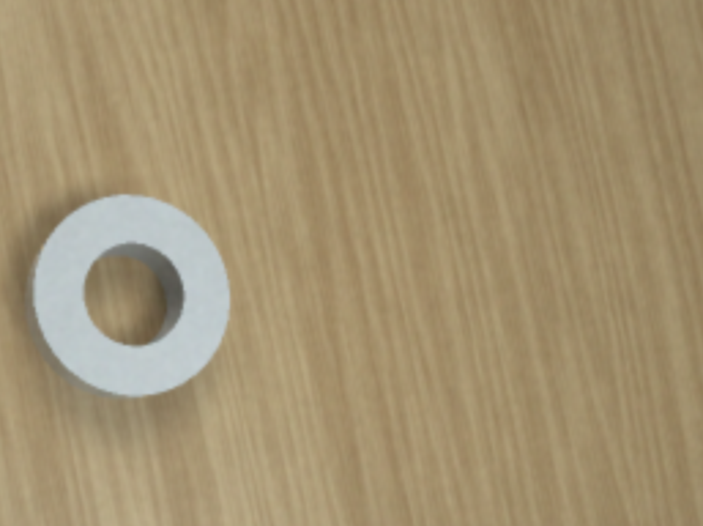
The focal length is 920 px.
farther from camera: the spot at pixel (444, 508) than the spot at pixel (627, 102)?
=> No.
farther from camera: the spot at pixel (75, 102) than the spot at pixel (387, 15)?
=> No.
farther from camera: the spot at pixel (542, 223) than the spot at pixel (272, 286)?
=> Yes.
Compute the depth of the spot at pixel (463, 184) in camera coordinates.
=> I'd say 36 cm.
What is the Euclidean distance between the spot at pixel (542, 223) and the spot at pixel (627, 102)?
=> Roughly 7 cm in a straight line.
